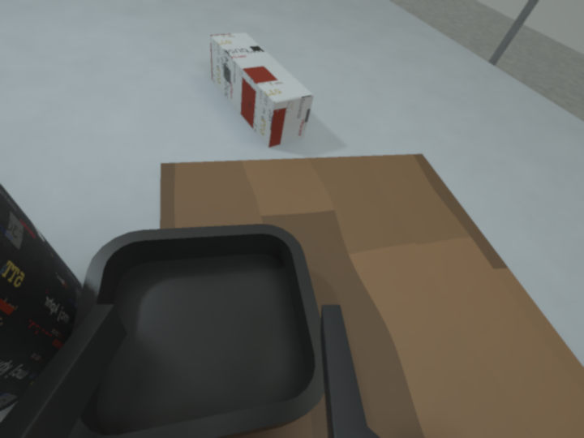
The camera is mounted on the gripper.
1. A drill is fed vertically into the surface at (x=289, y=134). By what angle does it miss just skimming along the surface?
0 degrees
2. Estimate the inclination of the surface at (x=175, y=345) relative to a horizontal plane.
0 degrees
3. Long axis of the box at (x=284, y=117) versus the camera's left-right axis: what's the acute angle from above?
57 degrees
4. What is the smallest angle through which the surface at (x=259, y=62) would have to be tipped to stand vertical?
90 degrees
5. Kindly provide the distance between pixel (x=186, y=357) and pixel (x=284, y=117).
17.7 cm
